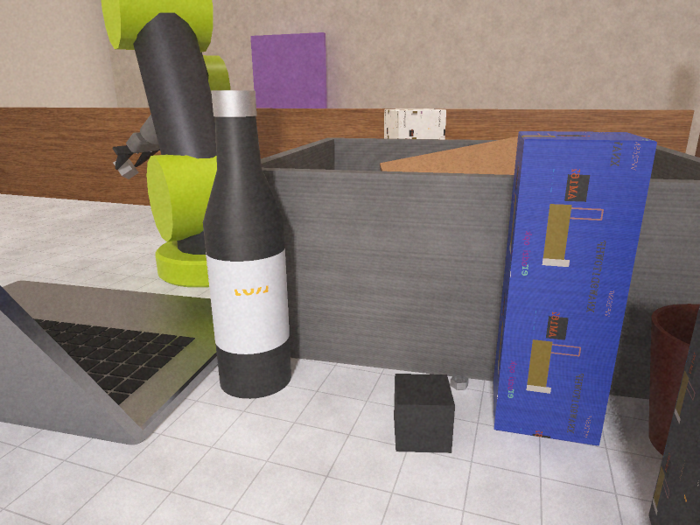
Seen from the camera, the surface at (x=404, y=413) lies at a depth of 32.4 cm.
The surface at (x=549, y=307) is at a depth of 31.5 cm.
In this photo, of the box seen at (x=567, y=279) and the block seen at (x=128, y=170), the more distant one is the block.
The bottle seen at (x=246, y=257) has a depth from the camera of 35.5 cm.
The surface at (x=661, y=432) appears at a camera distance of 32.5 cm.
The nut seen at (x=459, y=381) sits 40.1 cm from the camera.
